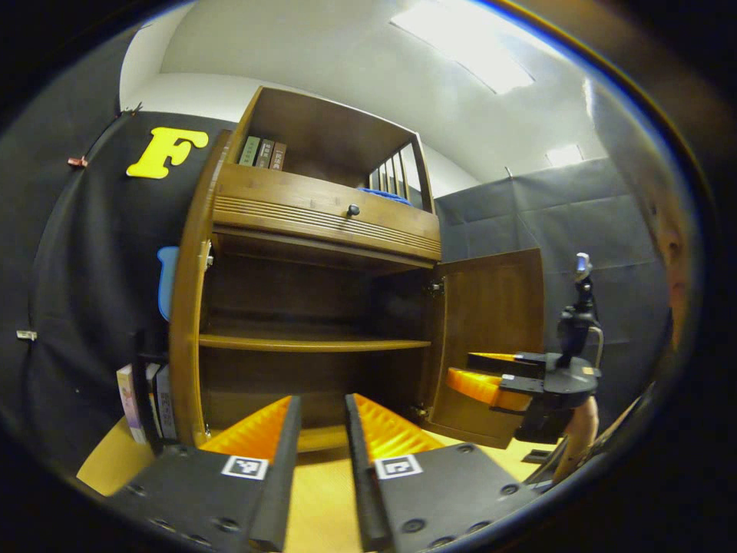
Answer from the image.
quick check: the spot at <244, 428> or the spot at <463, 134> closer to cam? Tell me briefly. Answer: That's the spot at <244, 428>.
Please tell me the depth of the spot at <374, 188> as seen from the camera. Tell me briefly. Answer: 107.2 cm from the camera.
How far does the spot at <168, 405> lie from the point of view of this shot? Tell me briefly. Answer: About 33.7 cm from the camera.
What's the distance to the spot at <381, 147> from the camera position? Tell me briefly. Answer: 84.8 cm.
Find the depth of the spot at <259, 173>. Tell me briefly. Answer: I'd estimate 42.8 cm.
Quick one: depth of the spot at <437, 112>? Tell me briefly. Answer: Maybe 172.3 cm.
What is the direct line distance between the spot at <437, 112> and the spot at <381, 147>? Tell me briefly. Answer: Close to 155.4 cm.
